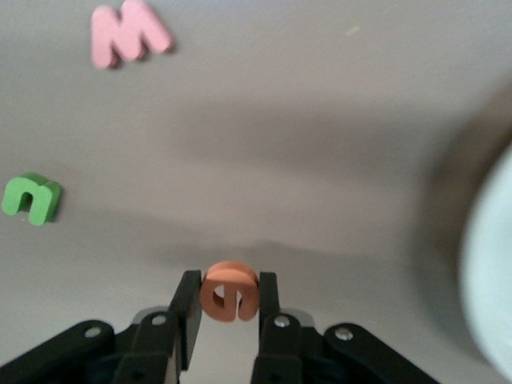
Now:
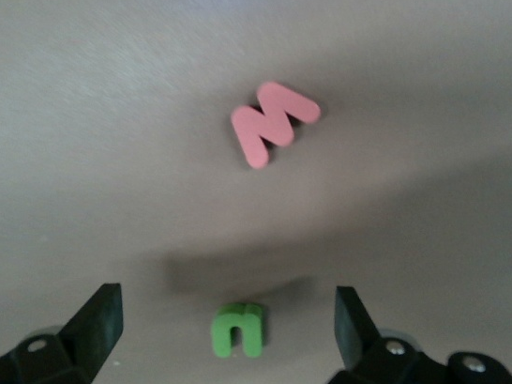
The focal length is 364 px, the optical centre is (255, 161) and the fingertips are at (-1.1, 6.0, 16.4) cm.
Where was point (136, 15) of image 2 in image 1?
out of view
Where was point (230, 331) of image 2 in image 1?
[23, 195]
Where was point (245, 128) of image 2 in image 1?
[101, 27]
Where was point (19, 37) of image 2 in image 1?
out of view
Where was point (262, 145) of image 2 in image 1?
[110, 48]
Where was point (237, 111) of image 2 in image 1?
[101, 8]
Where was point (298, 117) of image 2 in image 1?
[150, 41]
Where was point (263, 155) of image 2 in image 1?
[108, 59]
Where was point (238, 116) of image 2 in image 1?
[99, 14]
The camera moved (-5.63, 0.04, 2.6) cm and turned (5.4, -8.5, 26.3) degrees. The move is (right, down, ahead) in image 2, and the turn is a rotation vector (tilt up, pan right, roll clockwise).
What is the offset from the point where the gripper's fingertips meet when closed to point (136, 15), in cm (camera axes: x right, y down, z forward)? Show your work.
In image 1: out of view, so can't triangulate
Estimated depth ≈ 14.8 cm
Right of the camera = (x - centre x) * depth / focal length = (136 - 255) * 14.8 / 364 = -4.8 cm
Down from the camera = (y - centre y) * depth / focal length = (15 - 161) * 14.8 / 364 = -5.9 cm
Offset = (right, down, depth) - fingertips = (-4.8, -5.9, 14.8) - (-1.1, 6.0, 16.4) = (-3.7, -11.9, -1.6) cm
Between the fingers? no
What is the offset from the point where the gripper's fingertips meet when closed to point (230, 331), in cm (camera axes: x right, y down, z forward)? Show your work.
In image 1: (23, 195)
Lens distortion: small
With the camera's turn undone = (23, 195) rotated by (-5.4, 8.5, -26.3) degrees = (130, 309)
Disparity in x = 130 - 230 = -100 px
Pixels from centre = 130 - 255 = -125 px
Depth = (focal length * move right - pixels from centre * move ahead) / disparity = (364 * (-5.63) - (-125) * 2.6) / (-100) = (-2049.32 - (-325)) / (-100) = -1724.32 / (-100) = 17.2 cm
Right of the camera = (x - centre x) * depth / focal length = (230 - 255) * 17.2 / 364 = -1.2 cm
Down from the camera = (y - centre y) * depth / focal length = (331 - 161) * 17.2 / 364 = 8.0 cm
Offset = (right, down, depth) - fingertips = (-1.2, 8.0, 17.2) - (-1.1, 6.0, 16.4) = (-0.1, 2.0, 0.8) cm
Between the fingers? no
